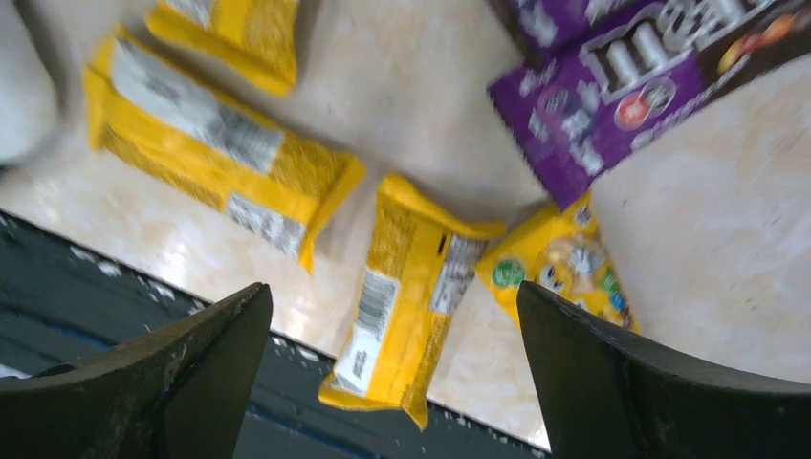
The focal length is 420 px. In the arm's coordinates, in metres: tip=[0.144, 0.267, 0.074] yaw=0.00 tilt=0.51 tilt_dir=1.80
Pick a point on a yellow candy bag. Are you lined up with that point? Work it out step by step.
Yellow candy bag: at (427, 251)
Going straight down, the gripper lands at: (409, 239)
Offset right in the image: about 0.008 m
Offset up in the image: about -0.005 m
Image right, in the arm's axes = (cos(yaw), sin(yaw)) = (cos(0.00), sin(0.00)) = (1.000, 0.000)
Image up, in the arm's axes = (-sin(yaw), cos(yaw)) = (0.000, 1.000)
Move = offset right * image right + offset up * image up = 0.008 * (1.000, 0.000) + (-0.005) * (0.000, 1.000) = (0.008, -0.005) m
Goal = tip + move = (0.144, 0.267) + (0.008, -0.005) = (0.152, 0.262) m
Distance to move = sqrt(0.008^2 + (-0.005)^2) = 0.009 m
Lined up (within 0.02 m)? 0.009 < 0.02, so yes
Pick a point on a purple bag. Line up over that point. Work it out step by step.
Purple bag: at (674, 52)
Going straight down, the gripper lands at: (409, 239)
Offset right in the image: about 0.096 m
Offset up in the image: about 0.081 m
Image right, in the arm's axes = (cos(yaw), sin(yaw)) = (cos(0.00), sin(0.00)) = (1.000, 0.000)
Image up, in the arm's axes = (-sin(yaw), cos(yaw)) = (0.000, 1.000)
Move = offset right * image right + offset up * image up = 0.096 * (1.000, 0.000) + 0.081 * (0.000, 1.000) = (0.096, 0.081) m
Goal = tip + move = (0.144, 0.267) + (0.096, 0.081) = (0.240, 0.348) m
Distance to move = sqrt(0.096^2 + 0.081^2) = 0.126 m
Lined up before moving (within 0.02 m)? 0.126 >= 0.02, so no
